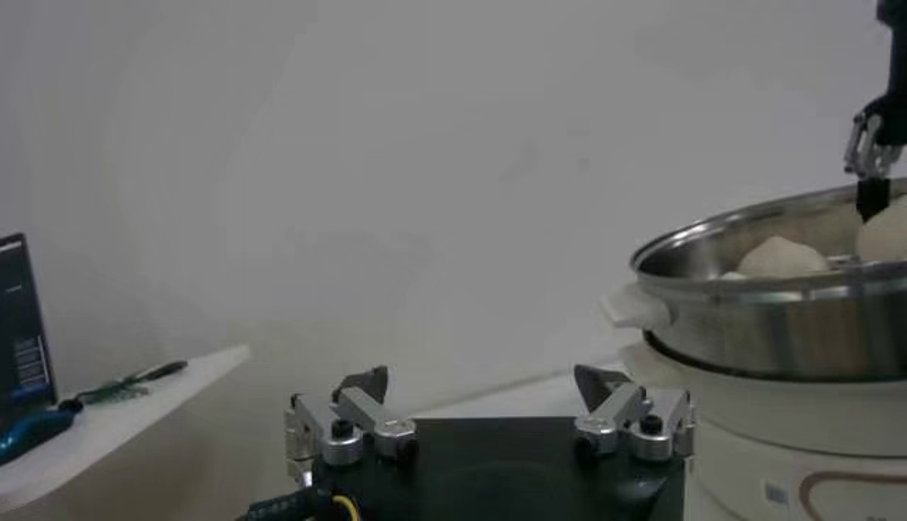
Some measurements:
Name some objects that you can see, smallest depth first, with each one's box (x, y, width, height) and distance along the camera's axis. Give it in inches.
- stainless steel steamer pot: [602, 185, 305, 197]; 10.8 in
- white electric cooker: [602, 187, 305, 334]; 11.7 in
- white steamed bun: [856, 197, 51, 65]; 15.1 in
- white steamed bun: [737, 236, 92, 41]; 17.2 in
- black laptop: [0, 234, 57, 196]; 25.8 in

